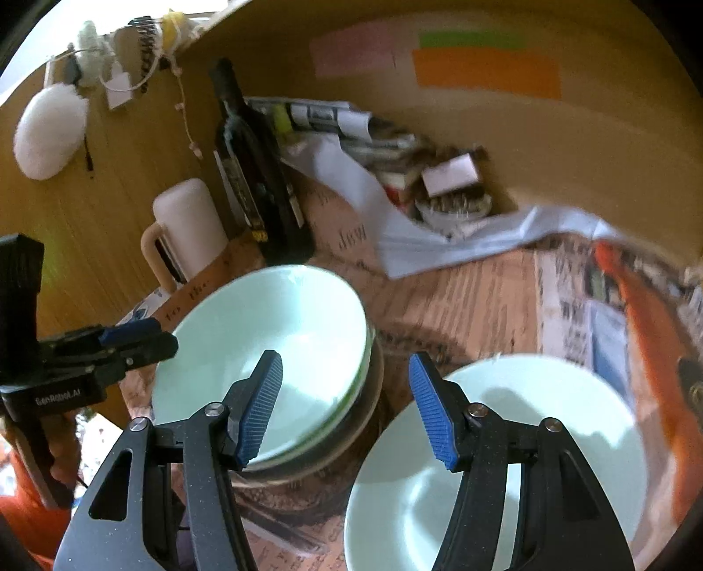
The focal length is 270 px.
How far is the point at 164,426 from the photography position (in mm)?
66

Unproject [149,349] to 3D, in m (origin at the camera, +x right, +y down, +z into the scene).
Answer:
(-0.124, 0.037, 0.139)

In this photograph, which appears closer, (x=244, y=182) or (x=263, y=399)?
(x=263, y=399)

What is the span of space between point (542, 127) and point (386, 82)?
0.235 m

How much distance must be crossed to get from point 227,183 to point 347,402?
1.231 ft

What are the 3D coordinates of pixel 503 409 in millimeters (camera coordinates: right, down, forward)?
(105, 77, 141)

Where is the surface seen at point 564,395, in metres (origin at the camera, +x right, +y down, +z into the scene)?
(0.149, 0.070, 0.126)

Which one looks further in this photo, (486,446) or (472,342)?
(472,342)

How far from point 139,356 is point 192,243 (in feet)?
0.685

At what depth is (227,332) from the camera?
0.646ft

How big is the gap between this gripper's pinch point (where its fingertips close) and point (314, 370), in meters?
0.053

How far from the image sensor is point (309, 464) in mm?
104

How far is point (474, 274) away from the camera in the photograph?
0.890 feet

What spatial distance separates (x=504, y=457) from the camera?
0.171 ft

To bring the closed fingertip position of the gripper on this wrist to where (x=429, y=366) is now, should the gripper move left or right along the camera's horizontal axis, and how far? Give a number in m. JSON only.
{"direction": "right", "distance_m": 0.034}

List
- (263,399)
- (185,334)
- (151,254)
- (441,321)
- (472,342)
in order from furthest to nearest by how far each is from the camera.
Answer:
(151,254) > (441,321) > (472,342) > (185,334) > (263,399)

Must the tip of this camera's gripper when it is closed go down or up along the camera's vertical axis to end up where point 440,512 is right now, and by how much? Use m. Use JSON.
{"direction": "down", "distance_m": 0.089}

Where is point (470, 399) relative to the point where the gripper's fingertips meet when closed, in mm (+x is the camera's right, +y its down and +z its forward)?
(79, 31, 18)

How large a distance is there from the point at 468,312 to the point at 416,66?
34.2 centimetres

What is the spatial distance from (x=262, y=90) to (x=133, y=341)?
458 mm

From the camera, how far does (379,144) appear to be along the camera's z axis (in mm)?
296

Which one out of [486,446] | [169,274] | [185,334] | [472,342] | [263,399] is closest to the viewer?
[486,446]

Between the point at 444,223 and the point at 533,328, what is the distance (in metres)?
0.169

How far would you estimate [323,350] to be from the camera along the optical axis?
0.595ft

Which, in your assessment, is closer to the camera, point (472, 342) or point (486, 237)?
point (472, 342)

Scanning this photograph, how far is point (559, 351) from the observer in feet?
0.570

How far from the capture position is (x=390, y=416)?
17.1 cm
